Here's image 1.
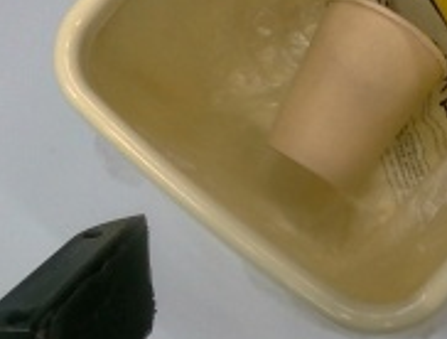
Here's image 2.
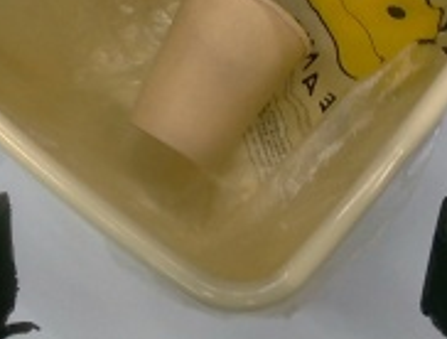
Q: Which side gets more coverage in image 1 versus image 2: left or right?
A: Left.
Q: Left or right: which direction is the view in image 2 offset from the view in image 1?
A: Right.
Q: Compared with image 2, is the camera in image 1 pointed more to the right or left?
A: Left.
